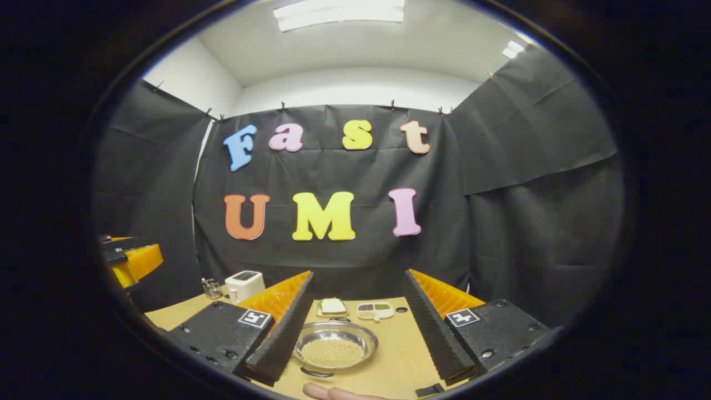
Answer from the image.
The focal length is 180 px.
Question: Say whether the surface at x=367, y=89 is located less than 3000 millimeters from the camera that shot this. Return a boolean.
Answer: true

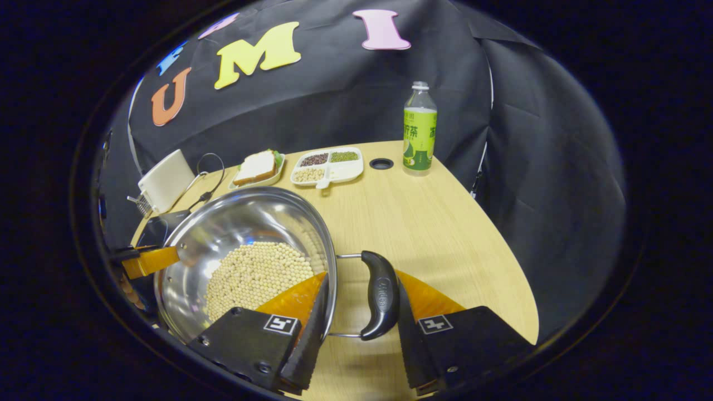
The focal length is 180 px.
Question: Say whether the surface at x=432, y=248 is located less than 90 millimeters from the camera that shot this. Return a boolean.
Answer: false

